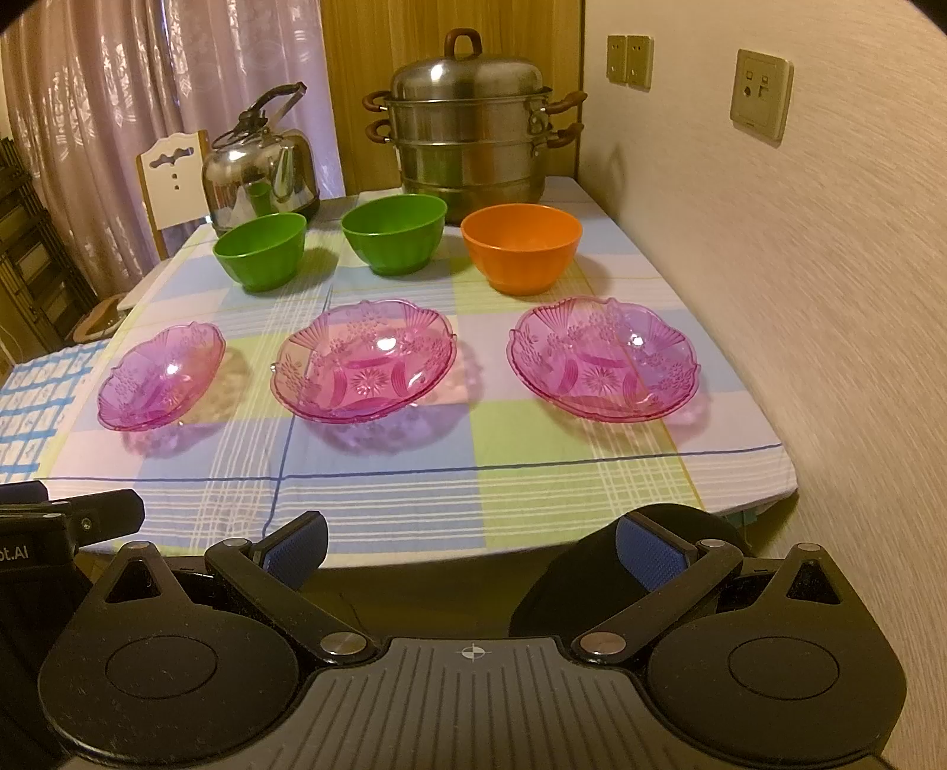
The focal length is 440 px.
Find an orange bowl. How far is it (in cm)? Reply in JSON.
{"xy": [514, 263], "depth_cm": 48.2}
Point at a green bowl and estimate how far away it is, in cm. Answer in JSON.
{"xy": [389, 220], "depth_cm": 61.8}
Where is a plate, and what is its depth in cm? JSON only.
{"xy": [603, 359], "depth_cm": 44.1}
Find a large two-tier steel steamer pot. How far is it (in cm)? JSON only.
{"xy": [472, 134], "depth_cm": 57.6}
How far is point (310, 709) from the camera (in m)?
0.042
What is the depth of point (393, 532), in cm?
32.8
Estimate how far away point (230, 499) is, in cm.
35.1
